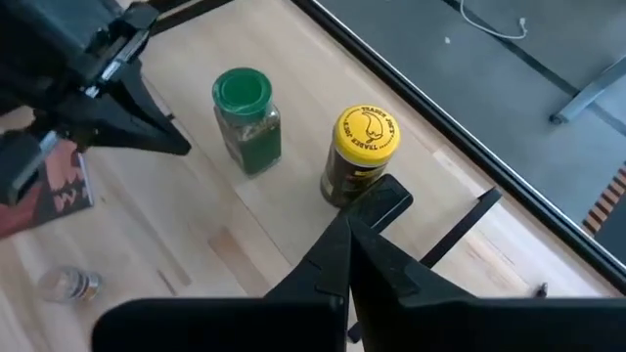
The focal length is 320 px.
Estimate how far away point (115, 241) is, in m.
0.42
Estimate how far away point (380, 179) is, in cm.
25.2
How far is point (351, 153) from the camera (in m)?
0.23
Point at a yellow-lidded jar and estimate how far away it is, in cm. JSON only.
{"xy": [362, 155], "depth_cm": 22.5}
